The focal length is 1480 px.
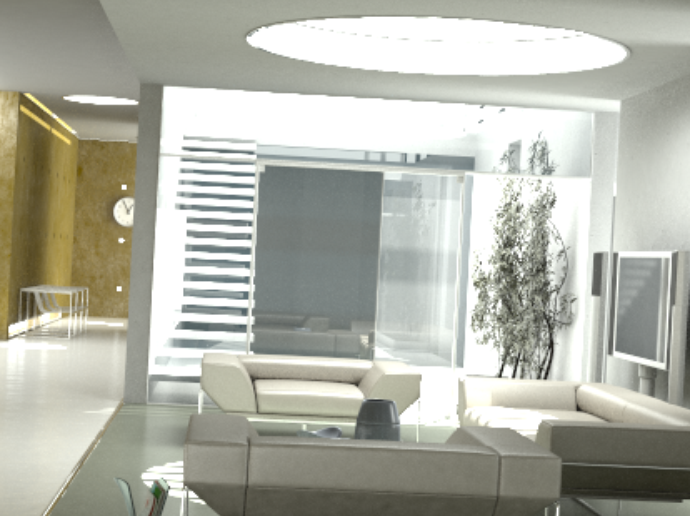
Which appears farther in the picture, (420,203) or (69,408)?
(420,203)

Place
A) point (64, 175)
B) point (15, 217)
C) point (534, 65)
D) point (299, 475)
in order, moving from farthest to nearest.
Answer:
1. point (64, 175)
2. point (15, 217)
3. point (534, 65)
4. point (299, 475)

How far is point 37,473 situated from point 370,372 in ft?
9.40

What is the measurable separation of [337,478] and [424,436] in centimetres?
549

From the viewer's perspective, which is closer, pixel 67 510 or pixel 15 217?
pixel 67 510

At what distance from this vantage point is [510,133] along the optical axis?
12.7 m

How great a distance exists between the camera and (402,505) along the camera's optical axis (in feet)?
19.0

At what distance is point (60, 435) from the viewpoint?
1006 cm

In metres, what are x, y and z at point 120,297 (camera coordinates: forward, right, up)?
(27.41, -4.17, -0.73)

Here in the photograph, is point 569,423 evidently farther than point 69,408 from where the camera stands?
No

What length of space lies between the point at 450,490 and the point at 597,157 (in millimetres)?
7463

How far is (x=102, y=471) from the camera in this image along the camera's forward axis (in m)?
8.52

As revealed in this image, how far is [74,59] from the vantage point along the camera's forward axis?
51.8ft

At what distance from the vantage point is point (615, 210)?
11.9 meters

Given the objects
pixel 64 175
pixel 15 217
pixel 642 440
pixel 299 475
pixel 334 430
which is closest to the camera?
pixel 299 475

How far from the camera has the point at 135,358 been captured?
40.9ft

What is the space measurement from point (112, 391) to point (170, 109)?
2.67 m

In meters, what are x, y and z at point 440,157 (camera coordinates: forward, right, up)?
(12.67, 0.82, 0.86)

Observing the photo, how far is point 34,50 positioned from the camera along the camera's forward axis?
15.3m

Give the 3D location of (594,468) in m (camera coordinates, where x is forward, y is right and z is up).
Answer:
(7.05, 1.18, -1.00)

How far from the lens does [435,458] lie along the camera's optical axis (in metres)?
5.74

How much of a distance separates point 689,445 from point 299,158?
20.1 ft

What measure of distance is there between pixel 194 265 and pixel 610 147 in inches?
147
